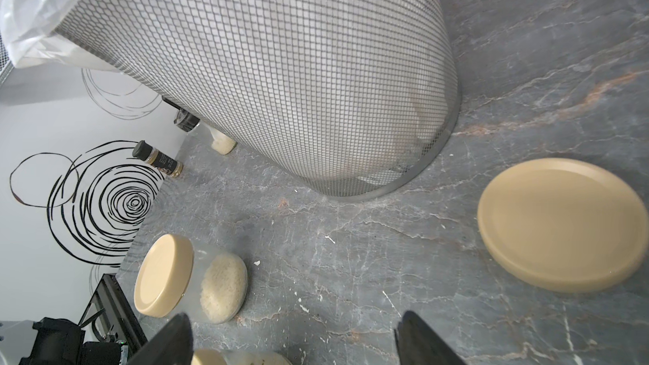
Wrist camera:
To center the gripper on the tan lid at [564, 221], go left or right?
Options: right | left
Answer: right
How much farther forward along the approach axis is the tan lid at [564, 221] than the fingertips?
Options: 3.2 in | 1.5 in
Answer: 3.2 in
